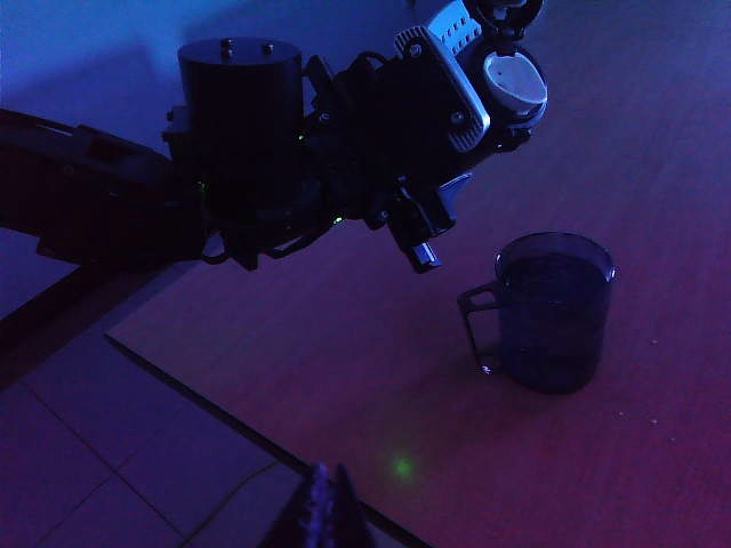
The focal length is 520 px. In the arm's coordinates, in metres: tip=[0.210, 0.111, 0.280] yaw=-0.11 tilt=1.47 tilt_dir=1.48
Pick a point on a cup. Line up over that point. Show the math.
Cup: at (554, 311)
Spot straight below the gripper: below the picture
Gap right in the picture: about 0.090 m
Gap up in the picture: about 0.202 m
Picture right, in the arm's axes = (cos(yaw), sin(yaw)) = (cos(-0.11), sin(-0.11)) = (0.994, -0.110)
Picture up, in the arm's axes = (-sin(yaw), cos(yaw)) = (0.110, 0.994)
Move = gap right * picture right + gap up * picture up = 0.090 * (0.994, -0.110) + 0.202 * (0.110, 0.994) = (0.112, 0.191) m
Target = tip + move = (0.210, 0.111) + (0.112, 0.191) = (0.322, 0.302) m
Distance to move = sqrt(0.112^2 + 0.191^2) = 0.221 m
Already lined up (within 0.02 m)? 0.221 >= 0.02, so no
